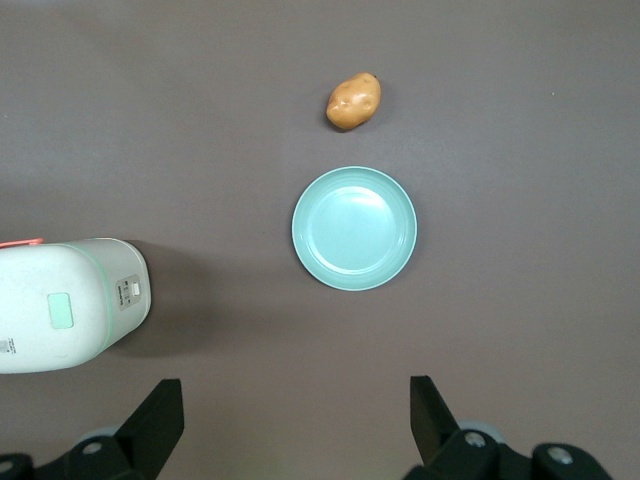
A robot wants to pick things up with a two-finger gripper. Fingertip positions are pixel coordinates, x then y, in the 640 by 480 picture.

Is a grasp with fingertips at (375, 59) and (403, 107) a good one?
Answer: No

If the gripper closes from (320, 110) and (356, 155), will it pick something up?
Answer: No

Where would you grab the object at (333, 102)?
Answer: [[340, 79], [367, 128]]

